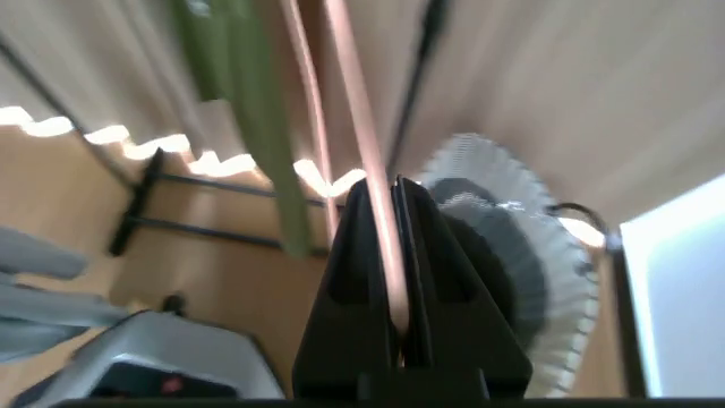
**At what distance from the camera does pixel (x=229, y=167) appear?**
119.3 cm

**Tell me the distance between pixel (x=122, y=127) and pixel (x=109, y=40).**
35.2 cm

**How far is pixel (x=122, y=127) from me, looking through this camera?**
110.8 cm

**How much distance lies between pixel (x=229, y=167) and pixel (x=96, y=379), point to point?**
67.5 cm

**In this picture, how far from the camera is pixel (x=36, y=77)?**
89.1 cm

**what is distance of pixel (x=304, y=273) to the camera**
109.9 cm

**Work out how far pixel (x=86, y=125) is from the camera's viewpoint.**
108.7 cm

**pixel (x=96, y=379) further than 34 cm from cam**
Yes

